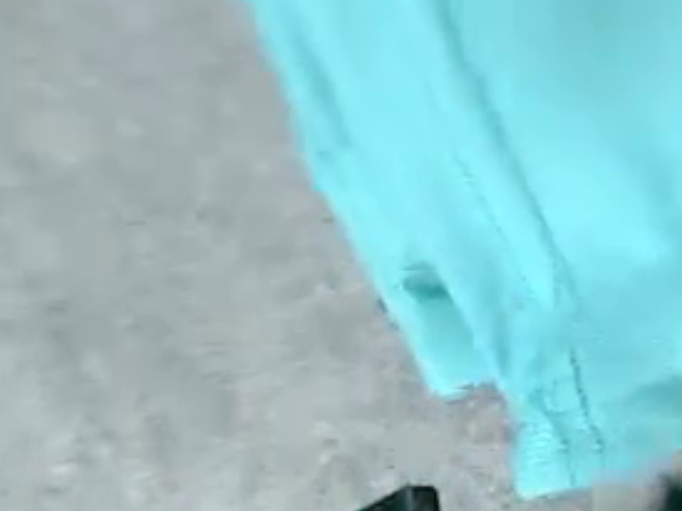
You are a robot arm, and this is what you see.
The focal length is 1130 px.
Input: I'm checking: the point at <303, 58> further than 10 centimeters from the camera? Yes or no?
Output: Yes.
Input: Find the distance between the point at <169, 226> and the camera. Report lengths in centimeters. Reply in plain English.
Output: Relative to the camera, the point at <169, 226> sits at a depth of 19.3 centimeters.
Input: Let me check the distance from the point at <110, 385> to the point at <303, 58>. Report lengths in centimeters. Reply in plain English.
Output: The real-world distance between the point at <110, 385> and the point at <303, 58> is approximately 7.0 centimeters.
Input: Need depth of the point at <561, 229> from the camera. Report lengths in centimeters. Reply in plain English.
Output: Looking through the camera, the point at <561, 229> is about 18.5 centimeters away.
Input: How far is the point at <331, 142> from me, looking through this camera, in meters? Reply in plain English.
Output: The estimated depth of the point at <331, 142> from the camera is 0.185 meters.
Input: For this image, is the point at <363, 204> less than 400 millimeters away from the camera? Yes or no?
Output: Yes.
